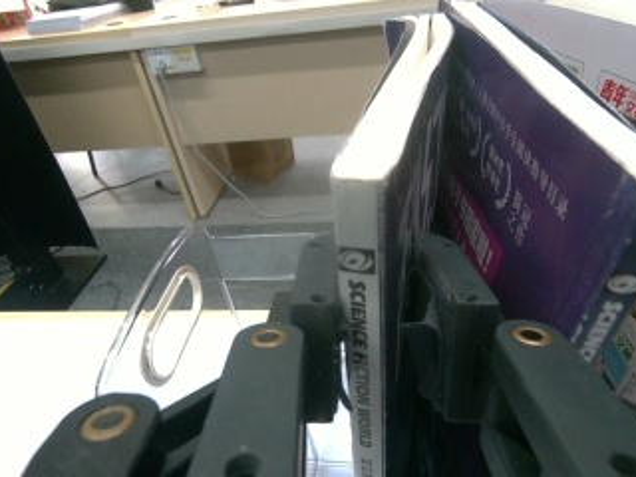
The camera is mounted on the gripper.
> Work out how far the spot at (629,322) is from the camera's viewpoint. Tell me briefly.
Estimated at 14 cm.
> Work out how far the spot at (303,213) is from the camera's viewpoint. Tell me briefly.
Estimated at 173 cm.
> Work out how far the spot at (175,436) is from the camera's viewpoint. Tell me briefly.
Estimated at 6 cm.
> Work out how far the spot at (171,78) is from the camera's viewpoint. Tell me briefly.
Estimated at 146 cm.
